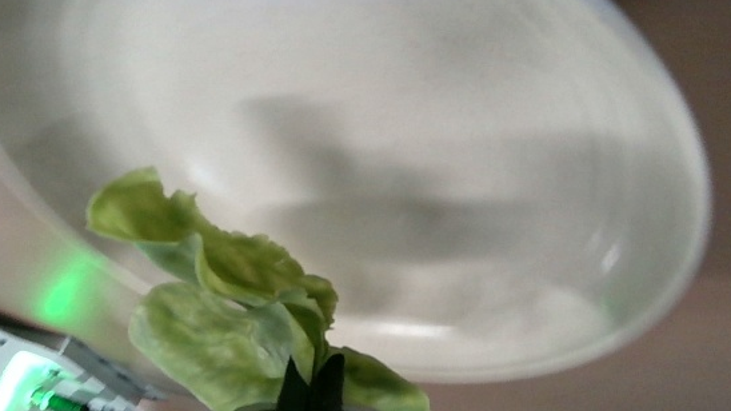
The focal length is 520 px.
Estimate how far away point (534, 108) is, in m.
0.12
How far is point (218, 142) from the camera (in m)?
0.16
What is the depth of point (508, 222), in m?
0.15
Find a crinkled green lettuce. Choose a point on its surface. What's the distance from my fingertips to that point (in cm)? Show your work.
Where the fingertips would meet: at (315, 398), depth ≈ 16.4 cm
Crinkled green lettuce: at (220, 330), depth ≈ 16.7 cm
Forward = object depth − fingertip depth = 16.7 − 16.4 = 0.3 cm
Right of the fingertips ≈ -3.1 cm
Down from the fingertips ≈ -2.1 cm
Total distance = √(forward² + right² + down²) = √(0.3² + (-3.1)² + (-2.1)²) = 3.8 cm
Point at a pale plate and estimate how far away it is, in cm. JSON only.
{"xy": [384, 84], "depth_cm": 12.5}
